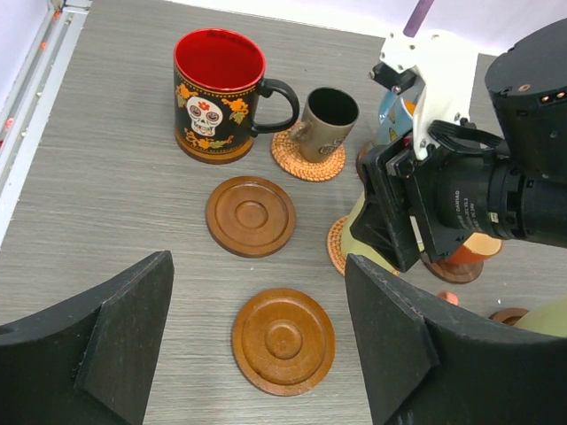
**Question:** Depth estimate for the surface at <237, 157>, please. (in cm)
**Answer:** That's 50.8 cm.

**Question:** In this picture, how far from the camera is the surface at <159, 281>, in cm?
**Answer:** Depth: 12.9 cm.

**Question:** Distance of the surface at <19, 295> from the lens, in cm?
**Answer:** Maybe 36.8 cm.

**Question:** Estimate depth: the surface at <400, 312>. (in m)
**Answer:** Approximately 0.091 m.

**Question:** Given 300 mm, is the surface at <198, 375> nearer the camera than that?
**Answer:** No

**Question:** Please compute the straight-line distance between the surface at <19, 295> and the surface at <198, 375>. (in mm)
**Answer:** It comes to 197 mm.

